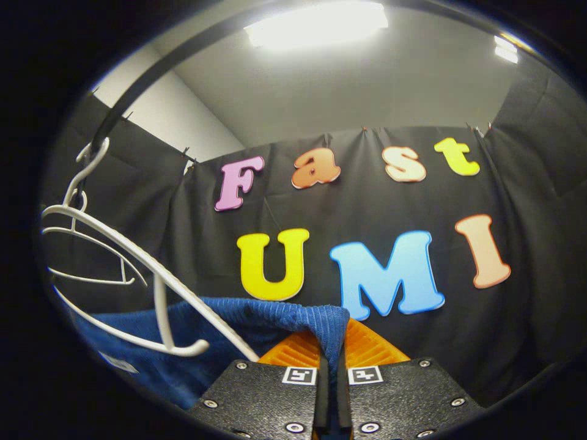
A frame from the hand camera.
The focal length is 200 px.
- depth separation the point at (x=188, y=324) to the point at (x=220, y=158) (millimetres): 1001
- measured depth of the point at (x=362, y=79) (millimetres): 1458
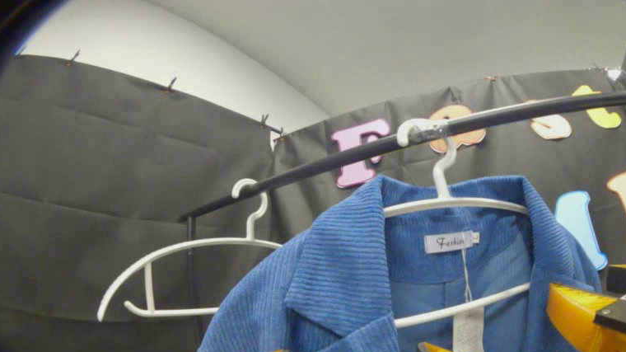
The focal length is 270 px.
- depth separation the point at (x=334, y=339) to the point at (x=520, y=260) (millimetres): 49
- measured depth of the point at (x=483, y=228) (millimetres): 199
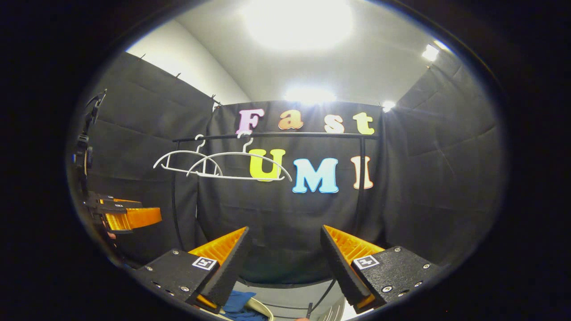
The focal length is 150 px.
- measured depth of the point at (x=212, y=145) (millimetres): 1267
